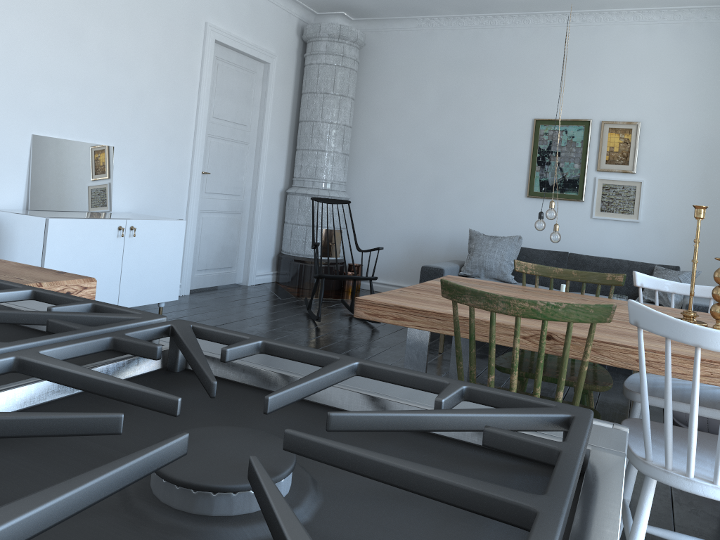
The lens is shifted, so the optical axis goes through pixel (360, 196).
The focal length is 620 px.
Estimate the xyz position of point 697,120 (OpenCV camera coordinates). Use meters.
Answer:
(3.15, -0.70, 5.77)

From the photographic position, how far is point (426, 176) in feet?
22.5

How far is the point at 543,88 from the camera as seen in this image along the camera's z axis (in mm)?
6373

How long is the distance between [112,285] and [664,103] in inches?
201

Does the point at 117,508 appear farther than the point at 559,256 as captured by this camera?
No

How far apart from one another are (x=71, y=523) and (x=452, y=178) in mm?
6572

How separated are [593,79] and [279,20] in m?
3.31

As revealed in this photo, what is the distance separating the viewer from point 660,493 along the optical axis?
95.3 inches

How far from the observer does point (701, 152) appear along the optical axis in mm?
5746

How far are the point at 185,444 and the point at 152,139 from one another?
5.13 m

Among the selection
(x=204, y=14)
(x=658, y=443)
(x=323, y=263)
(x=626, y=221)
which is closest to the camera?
(x=658, y=443)

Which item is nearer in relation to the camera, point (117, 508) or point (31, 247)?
point (117, 508)

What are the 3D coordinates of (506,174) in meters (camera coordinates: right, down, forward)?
(1.54, -0.22, 6.49)

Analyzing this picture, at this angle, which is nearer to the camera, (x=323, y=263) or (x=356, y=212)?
(x=323, y=263)

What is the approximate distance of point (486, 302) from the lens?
1.66m

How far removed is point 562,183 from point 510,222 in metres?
0.65

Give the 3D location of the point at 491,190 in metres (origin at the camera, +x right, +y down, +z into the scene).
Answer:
(1.39, -0.06, 6.55)

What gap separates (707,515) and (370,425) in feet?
8.33

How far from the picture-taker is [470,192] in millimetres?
6644

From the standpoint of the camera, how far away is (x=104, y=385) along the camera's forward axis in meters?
0.34

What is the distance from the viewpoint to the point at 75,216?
6468 millimetres

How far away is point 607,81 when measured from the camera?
6.12 m

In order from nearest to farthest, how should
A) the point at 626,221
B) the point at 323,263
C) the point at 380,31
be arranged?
the point at 626,221 → the point at 323,263 → the point at 380,31
